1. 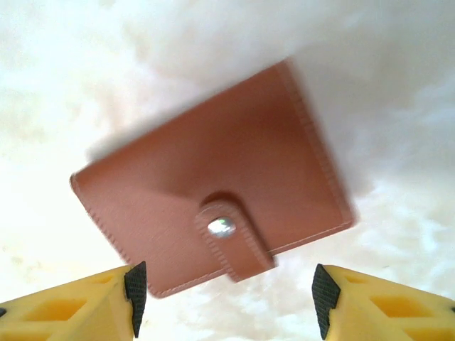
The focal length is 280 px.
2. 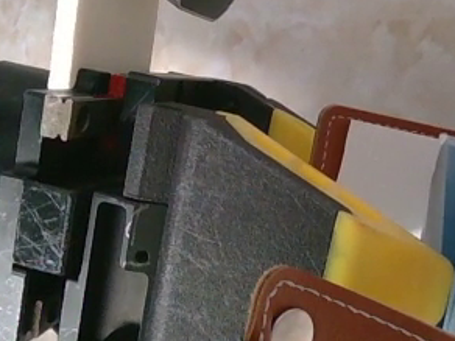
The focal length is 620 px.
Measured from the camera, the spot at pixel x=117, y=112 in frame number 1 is 12 centimetres away.
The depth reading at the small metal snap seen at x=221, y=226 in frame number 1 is 12 centimetres.
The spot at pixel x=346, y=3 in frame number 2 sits 25 centimetres from the camera.
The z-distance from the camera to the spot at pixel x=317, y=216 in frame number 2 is 12 centimetres.
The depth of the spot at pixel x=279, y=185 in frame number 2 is 12 centimetres.
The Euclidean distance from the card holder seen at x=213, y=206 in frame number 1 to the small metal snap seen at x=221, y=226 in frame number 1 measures 1 centimetre.
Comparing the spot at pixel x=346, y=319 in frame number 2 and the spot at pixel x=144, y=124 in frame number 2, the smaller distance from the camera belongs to the spot at pixel x=346, y=319 in frame number 2.
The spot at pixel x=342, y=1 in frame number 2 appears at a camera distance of 25 centimetres.
